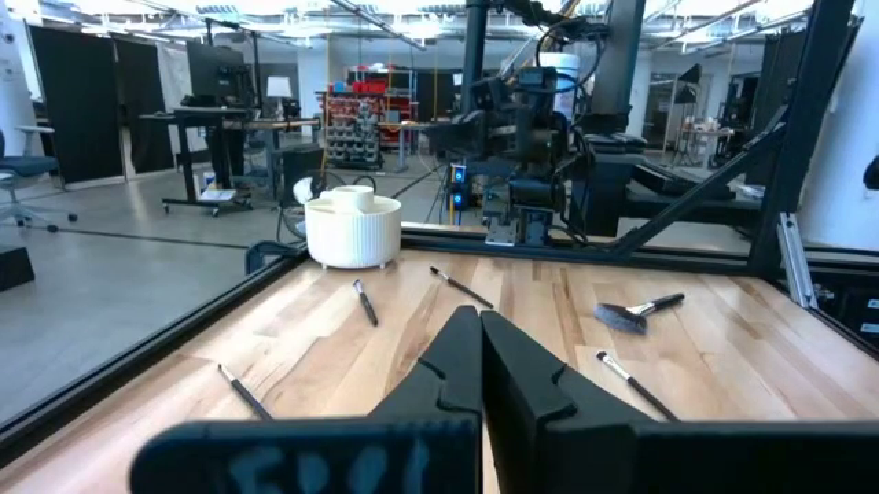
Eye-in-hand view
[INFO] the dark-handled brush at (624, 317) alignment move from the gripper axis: 17.3 centimeters to the right, then 16.2 centimeters down
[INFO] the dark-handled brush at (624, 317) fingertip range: 38.7 centimeters
